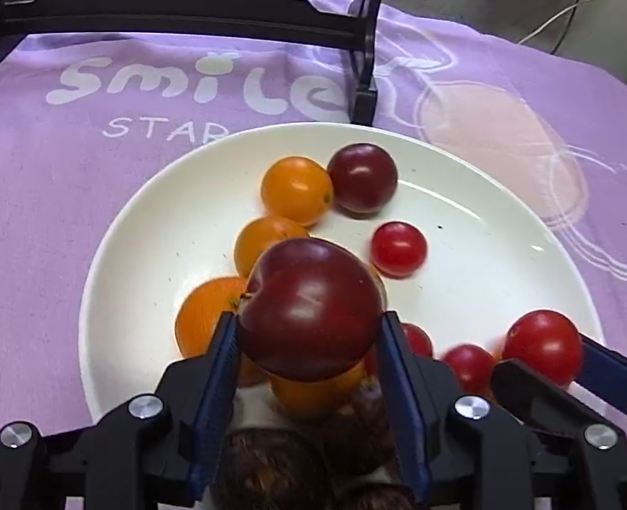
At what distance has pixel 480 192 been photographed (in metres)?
0.263

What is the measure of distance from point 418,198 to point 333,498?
189 millimetres

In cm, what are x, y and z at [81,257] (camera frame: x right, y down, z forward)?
(-12.3, 0.3, 21.1)

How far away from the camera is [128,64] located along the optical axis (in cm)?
31.6

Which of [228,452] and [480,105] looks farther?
[480,105]

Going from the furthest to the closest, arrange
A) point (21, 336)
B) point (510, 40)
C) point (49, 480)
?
point (510, 40)
point (21, 336)
point (49, 480)

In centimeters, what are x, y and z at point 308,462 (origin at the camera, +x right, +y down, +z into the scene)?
(-0.1, 7.5, 14.7)

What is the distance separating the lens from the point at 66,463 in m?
0.069

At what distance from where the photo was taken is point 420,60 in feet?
1.287

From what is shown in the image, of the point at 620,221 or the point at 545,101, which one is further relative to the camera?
the point at 545,101

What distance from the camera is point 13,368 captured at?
0.168 meters

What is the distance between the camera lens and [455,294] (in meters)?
0.240

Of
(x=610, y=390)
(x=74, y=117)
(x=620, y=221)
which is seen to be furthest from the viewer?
(x=620, y=221)

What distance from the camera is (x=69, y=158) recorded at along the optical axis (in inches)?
9.72

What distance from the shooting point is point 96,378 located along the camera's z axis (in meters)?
0.149

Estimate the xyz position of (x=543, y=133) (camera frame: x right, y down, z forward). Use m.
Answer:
(0.208, -0.105, 0.344)

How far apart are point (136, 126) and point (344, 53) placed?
0.208m

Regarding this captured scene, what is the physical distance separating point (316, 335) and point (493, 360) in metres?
0.119

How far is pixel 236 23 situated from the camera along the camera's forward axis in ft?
1.067

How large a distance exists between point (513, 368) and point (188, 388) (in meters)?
0.097

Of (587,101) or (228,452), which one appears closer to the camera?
(228,452)

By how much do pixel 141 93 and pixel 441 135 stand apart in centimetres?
23.7

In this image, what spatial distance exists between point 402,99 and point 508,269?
181mm
